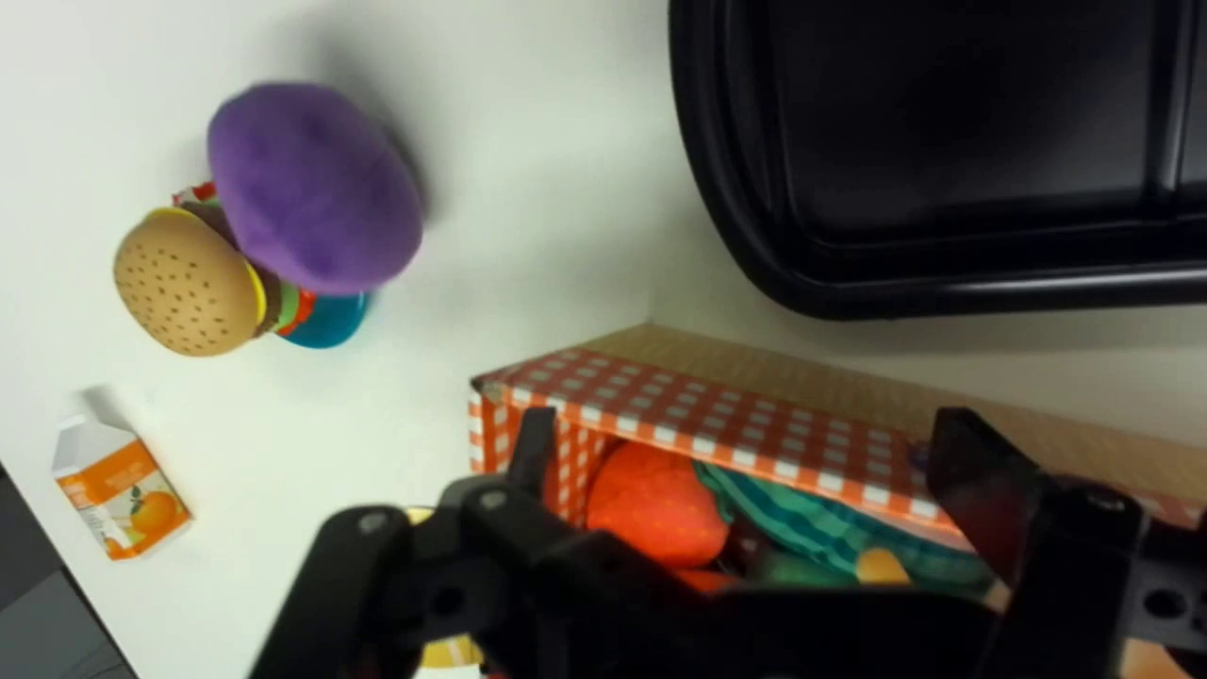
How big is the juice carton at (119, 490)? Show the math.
True size ≈ 10.3 cm
Edges: (71, 420), (156, 545)
Apparent size = sqrt((156 - 71)^2 + (545 - 420)^2) = 151 px
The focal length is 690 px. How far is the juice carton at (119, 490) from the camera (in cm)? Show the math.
Distance = focal length * true size / apparent size = 690 * 10.3 / 151 = 47.1 cm
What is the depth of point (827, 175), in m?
0.24
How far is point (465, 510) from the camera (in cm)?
11.3
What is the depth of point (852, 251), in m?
0.24
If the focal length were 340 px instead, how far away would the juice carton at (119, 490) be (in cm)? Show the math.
Distance = focal length * true size / apparent size = 340 * 10.3 / 151 = 23.2 cm
